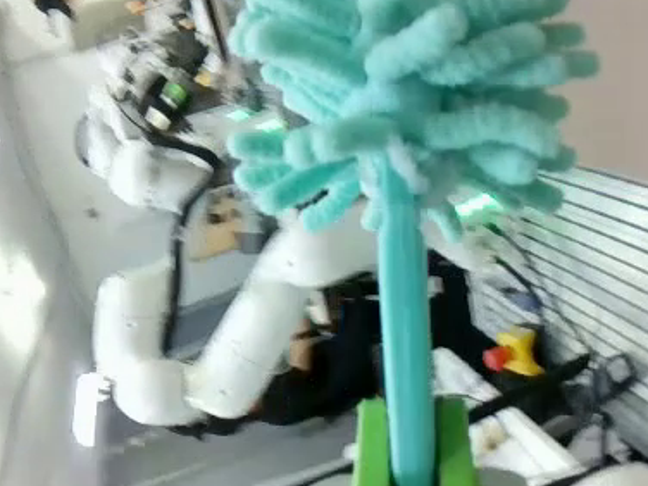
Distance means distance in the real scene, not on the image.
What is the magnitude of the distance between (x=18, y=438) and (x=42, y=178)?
124.39 inches

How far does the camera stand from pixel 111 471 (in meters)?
4.150

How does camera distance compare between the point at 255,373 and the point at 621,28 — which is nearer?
the point at 621,28

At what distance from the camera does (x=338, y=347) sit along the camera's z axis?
270.3 cm

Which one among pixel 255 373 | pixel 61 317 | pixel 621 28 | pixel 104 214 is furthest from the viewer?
pixel 104 214

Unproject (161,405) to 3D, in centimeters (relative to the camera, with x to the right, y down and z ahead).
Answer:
(-25.1, 24.9, 92.0)

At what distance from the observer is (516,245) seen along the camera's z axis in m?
0.988

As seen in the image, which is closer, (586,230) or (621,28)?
(621,28)

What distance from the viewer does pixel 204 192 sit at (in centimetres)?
106.8

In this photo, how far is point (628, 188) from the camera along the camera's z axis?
700 millimetres

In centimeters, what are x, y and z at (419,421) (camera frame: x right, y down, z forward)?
(1.9, 3.6, 12.3)

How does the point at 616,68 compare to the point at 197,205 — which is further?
the point at 197,205

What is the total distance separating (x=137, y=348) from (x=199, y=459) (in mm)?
3567

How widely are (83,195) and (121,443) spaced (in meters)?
2.463

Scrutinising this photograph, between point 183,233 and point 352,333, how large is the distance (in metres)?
1.708

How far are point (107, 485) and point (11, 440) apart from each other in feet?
3.971

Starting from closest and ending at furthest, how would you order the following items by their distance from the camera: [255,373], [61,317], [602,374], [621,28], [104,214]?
[621,28] < [602,374] < [255,373] < [61,317] < [104,214]

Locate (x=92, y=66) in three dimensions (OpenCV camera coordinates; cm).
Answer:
(-215.0, -165.2, 540.8)

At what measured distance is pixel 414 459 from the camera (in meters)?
0.121

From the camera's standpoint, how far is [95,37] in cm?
533.0

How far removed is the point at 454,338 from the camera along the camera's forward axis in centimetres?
227.6

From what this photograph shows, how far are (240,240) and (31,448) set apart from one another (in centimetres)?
174.9

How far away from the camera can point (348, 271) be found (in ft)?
3.075
